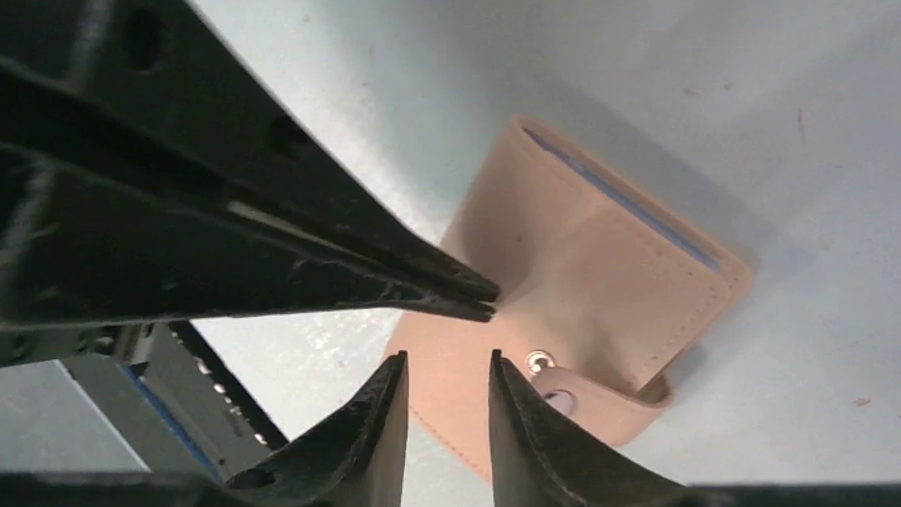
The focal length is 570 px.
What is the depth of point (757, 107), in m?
0.137
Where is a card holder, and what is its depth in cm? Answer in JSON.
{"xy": [589, 283], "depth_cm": 15.0}
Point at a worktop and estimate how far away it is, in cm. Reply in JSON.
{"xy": [813, 91], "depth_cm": 13.1}
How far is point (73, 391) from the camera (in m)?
0.370
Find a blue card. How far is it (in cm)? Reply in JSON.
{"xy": [621, 200], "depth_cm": 14.8}
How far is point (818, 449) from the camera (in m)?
0.163
